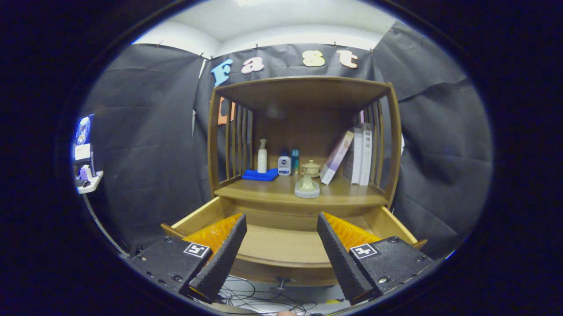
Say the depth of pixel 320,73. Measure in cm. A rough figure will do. 94 cm
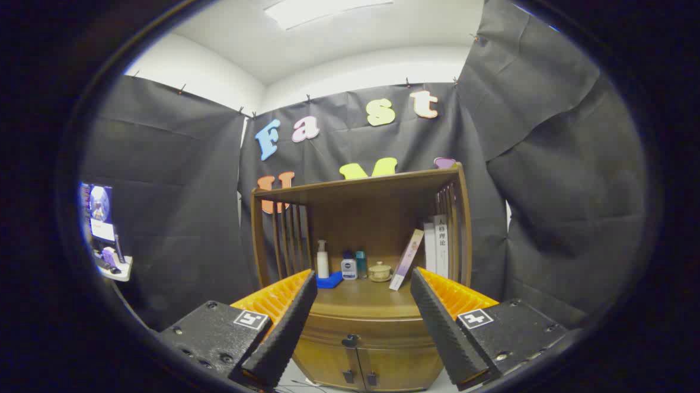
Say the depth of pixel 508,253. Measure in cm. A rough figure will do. 69 cm
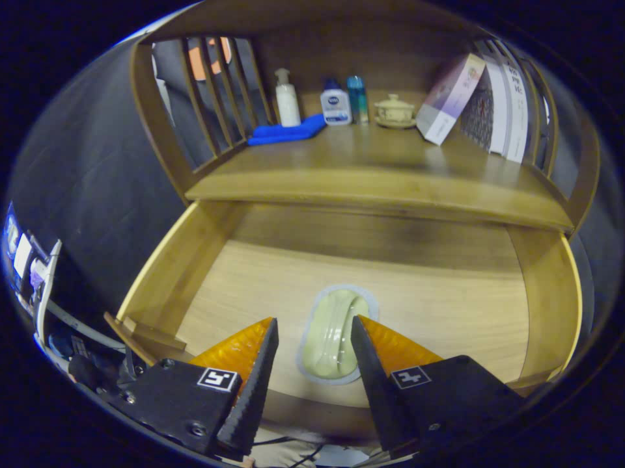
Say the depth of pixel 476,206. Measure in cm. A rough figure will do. 15 cm
